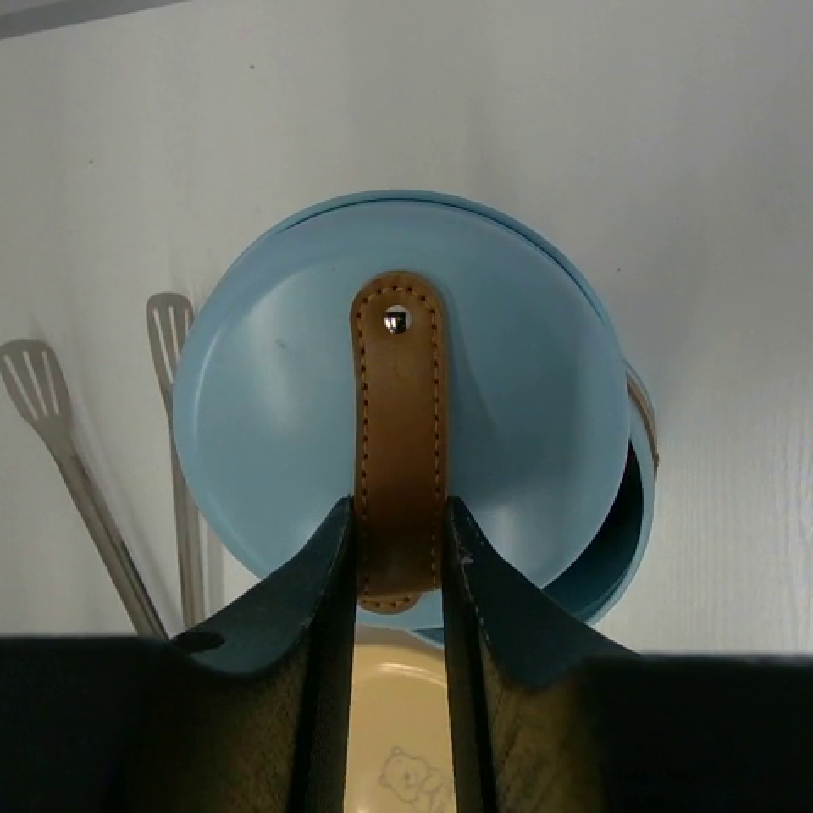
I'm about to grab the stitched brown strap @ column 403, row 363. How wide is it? about 1.8 cm
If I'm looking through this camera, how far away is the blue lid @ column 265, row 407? about 14.5 cm
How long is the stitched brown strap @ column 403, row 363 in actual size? about 7.3 cm
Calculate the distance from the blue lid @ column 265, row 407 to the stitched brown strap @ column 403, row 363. about 3.4 cm
